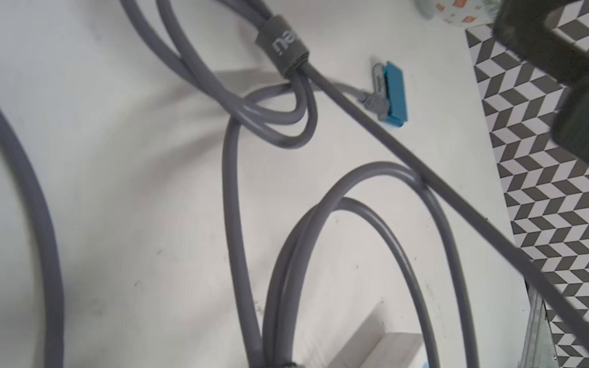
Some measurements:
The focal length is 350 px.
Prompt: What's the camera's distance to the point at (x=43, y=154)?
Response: 10.6 cm

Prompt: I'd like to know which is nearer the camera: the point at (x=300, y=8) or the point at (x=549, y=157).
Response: the point at (x=300, y=8)

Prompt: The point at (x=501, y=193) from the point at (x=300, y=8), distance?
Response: 44.7 cm

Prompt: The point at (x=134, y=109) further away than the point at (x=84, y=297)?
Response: yes

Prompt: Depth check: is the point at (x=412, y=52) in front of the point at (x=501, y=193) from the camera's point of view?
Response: yes

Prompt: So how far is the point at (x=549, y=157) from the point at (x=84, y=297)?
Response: 67.3 cm

